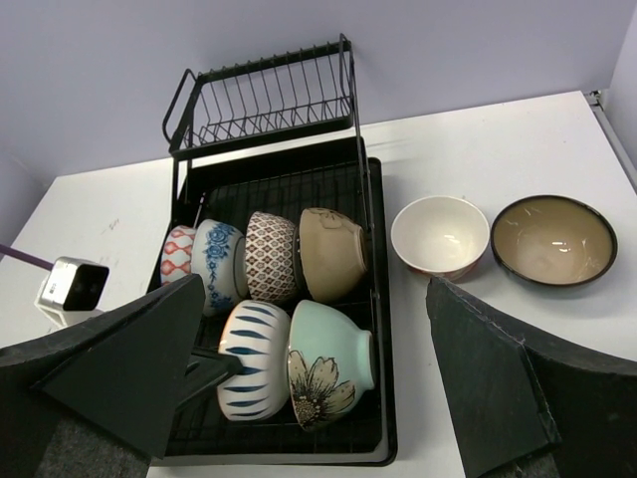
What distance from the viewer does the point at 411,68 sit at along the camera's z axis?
635 millimetres

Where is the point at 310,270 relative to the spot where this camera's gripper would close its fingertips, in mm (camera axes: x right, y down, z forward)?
(-12, 16, 257)

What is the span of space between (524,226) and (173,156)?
47.9 cm

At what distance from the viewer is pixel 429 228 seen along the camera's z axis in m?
0.53

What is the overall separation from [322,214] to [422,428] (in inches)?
9.91

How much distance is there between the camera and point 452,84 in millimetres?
651

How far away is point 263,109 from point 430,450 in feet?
1.92

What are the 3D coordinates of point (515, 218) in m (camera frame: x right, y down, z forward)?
(0.228, -0.022, 0.470)

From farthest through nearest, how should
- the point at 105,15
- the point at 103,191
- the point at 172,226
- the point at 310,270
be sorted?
the point at 103,191 → the point at 105,15 → the point at 172,226 → the point at 310,270

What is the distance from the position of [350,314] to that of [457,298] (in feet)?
1.17

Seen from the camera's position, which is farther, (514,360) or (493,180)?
(493,180)

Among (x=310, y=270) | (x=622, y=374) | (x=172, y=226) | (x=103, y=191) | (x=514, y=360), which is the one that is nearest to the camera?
(x=622, y=374)

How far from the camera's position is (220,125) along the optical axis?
0.71 metres

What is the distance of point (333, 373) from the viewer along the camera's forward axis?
327 mm

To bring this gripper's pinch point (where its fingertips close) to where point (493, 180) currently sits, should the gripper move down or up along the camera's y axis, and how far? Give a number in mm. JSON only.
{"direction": "up", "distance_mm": 102}

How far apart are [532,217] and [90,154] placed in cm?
86.8

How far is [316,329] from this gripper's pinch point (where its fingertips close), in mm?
204

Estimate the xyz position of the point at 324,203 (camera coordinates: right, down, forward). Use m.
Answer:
(-0.002, -0.050, 0.591)

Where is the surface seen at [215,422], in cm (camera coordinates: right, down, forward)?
(-12.7, 21.2, 44.3)

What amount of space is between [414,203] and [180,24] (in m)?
0.46

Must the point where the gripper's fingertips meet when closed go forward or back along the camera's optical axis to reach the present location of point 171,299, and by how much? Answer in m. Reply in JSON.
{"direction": "back", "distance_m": 0.029}

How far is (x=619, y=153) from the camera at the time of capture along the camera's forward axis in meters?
0.56

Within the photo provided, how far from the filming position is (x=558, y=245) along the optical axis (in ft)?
1.53

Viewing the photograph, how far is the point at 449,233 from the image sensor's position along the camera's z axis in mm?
533

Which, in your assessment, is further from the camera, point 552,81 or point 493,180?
point 552,81

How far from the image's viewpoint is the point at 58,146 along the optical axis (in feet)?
2.74
